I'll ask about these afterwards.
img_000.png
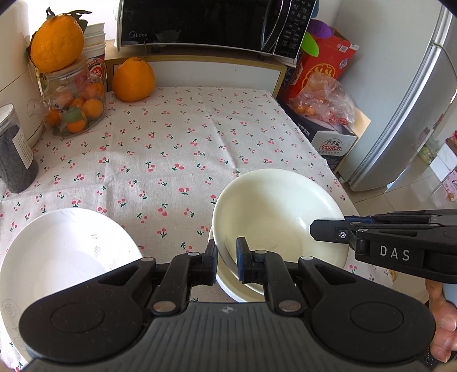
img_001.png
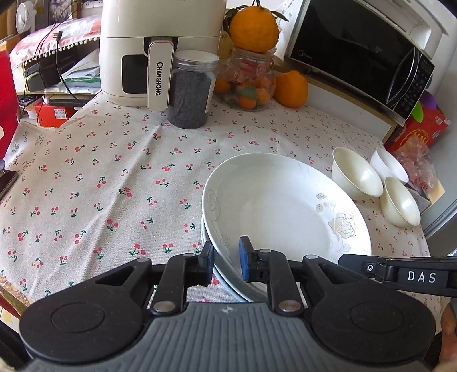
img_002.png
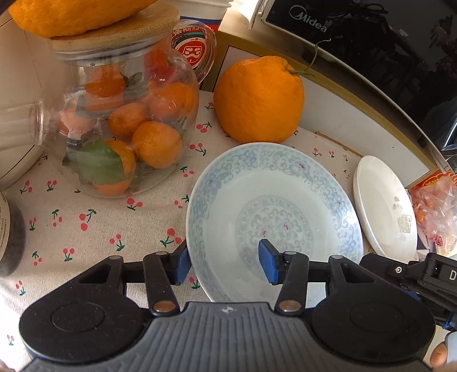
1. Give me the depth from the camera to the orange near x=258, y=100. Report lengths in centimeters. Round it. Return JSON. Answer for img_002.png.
{"result_cm": 15}
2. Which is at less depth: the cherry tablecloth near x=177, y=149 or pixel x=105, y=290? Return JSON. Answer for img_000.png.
{"result": "pixel x=105, y=290"}
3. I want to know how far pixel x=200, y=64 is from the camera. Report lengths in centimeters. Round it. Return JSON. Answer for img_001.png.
{"result_cm": 23}
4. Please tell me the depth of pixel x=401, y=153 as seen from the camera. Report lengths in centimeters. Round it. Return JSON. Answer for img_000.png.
{"result_cm": 63}
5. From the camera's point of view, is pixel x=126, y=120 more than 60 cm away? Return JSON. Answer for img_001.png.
{"result": false}
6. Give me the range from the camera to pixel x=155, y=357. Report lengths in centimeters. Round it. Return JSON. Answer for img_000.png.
{"result_cm": 4}
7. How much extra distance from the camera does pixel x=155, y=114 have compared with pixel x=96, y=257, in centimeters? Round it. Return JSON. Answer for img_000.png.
{"result_cm": 18}
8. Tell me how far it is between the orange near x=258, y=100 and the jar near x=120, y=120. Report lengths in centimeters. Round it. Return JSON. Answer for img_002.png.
{"result_cm": 10}
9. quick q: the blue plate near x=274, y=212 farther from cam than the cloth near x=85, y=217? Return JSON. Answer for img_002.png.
{"result": true}
